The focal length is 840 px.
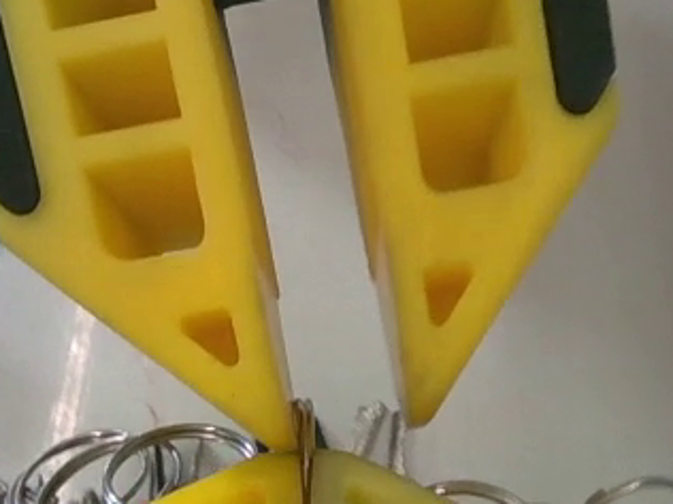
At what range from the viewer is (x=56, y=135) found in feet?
0.27

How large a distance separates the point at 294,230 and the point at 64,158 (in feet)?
0.74

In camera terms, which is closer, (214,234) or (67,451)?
(214,234)

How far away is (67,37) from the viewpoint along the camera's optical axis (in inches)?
3.18

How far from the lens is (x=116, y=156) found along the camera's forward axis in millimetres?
81

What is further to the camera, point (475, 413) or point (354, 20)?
point (475, 413)

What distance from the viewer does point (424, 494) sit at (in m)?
0.08

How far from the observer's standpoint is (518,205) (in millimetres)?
84

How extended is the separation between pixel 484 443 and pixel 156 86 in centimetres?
21.7

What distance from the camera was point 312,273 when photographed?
11.83 inches

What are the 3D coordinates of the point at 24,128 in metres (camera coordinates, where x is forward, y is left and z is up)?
(0.081, 0.031, 0.012)

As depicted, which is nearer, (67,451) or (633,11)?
(67,451)

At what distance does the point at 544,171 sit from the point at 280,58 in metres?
0.27

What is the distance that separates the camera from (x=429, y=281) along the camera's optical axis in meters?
0.09

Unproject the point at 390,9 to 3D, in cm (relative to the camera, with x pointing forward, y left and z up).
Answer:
(8.2, -0.5, 2.4)

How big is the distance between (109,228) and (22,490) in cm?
21.4

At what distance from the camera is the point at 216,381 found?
0.276ft

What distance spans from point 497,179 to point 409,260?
1.6cm

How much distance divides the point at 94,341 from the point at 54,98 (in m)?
0.22

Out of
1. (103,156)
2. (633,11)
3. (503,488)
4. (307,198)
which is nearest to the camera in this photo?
(103,156)

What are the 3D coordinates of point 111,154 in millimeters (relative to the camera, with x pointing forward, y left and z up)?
(81, 22, 10)

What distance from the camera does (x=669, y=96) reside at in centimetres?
32.4

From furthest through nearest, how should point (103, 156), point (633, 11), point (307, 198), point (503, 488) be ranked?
point (633, 11) > point (307, 198) > point (503, 488) > point (103, 156)
